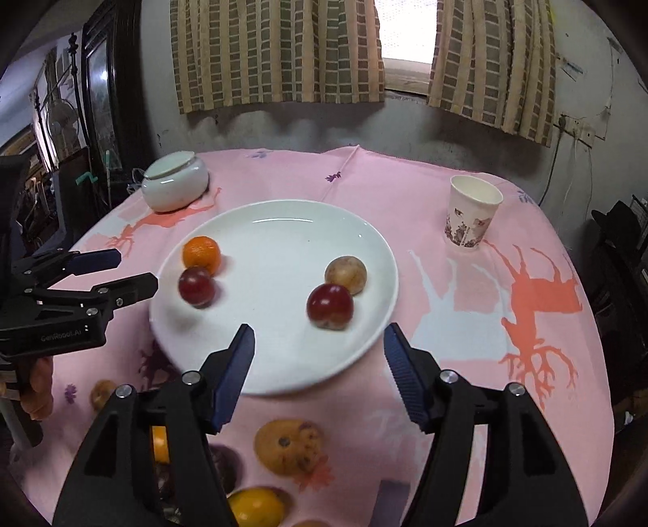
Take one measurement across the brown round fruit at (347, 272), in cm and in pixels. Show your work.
True span ≈ 3.9 cm
Endpoints: (329, 264), (366, 281)
Span in pixels = √((366 − 329)² + (281 − 264)²) = 41 px
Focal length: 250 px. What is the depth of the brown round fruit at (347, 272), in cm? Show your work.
Distance = focal length × true span / span in pixels = 250 × 3.9 / 41 = 23.8 cm
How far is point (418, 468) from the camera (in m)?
0.13
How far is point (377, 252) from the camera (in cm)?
26.1
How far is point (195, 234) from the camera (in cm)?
29.0
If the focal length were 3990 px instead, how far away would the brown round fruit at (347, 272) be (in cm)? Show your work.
Distance = focal length × true span / span in pixels = 3990 × 3.9 / 41 = 379.5 cm
